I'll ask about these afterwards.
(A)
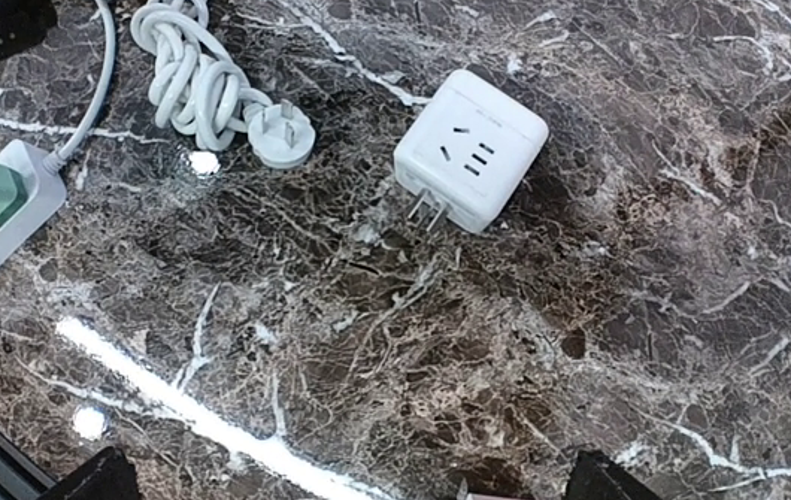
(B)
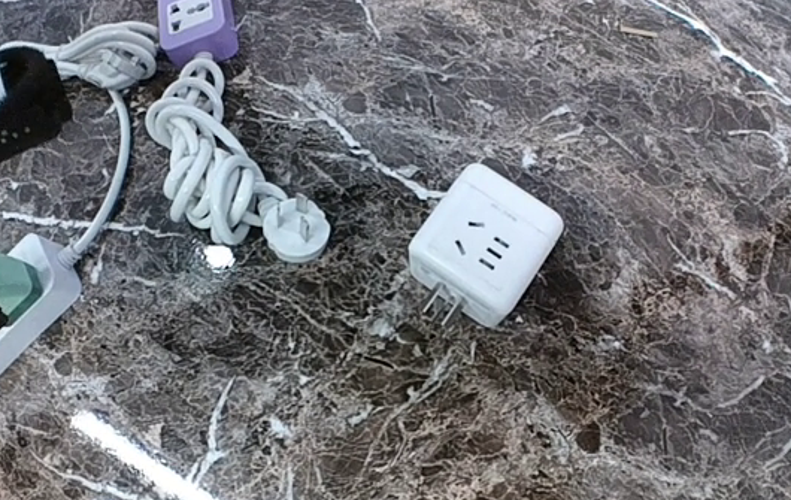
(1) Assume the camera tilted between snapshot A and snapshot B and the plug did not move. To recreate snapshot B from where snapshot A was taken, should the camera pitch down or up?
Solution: up
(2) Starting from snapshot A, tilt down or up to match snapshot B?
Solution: up
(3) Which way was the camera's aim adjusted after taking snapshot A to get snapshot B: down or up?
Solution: up
